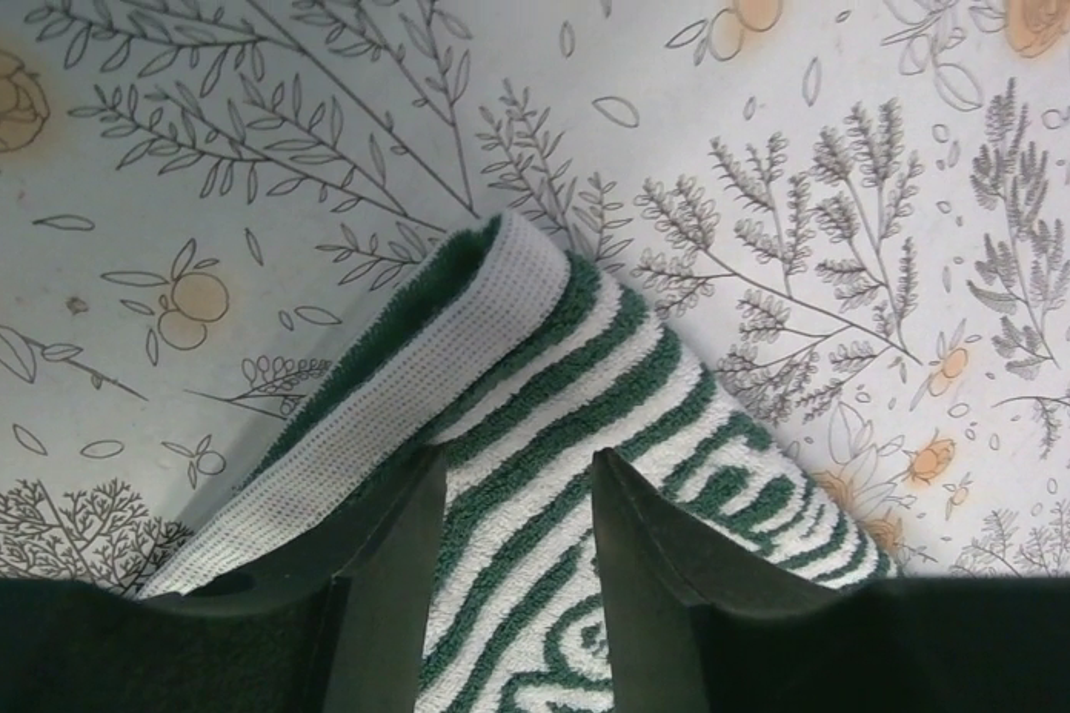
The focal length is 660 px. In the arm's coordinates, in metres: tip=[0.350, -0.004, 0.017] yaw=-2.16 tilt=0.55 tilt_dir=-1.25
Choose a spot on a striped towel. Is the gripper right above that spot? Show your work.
Striped towel: pixel (518, 364)
Where the gripper would land: (507, 447)
Offset right in the picture ≈ 0.001 m
Offset up in the picture ≈ 0.022 m
Picture right, in the arm's axes = (cos(yaw), sin(yaw)) = (cos(-2.16), sin(-2.16)) = (-0.556, -0.831)
Picture up, in the arm's axes = (-sin(yaw), cos(yaw)) = (0.831, -0.556)
Move = offset right × picture right + offset up × picture up = 0.001 × (-0.556, -0.831) + 0.022 × (0.831, -0.556) = (0.018, -0.013) m
Target = tip + move = (0.350, -0.004) + (0.018, -0.013) = (0.368, -0.017) m
Length of the move = √(0.018² + (-0.013)²) = 0.022 m
Lined up (within 0.02 m)? 0.022 ≥ 0.02, so no
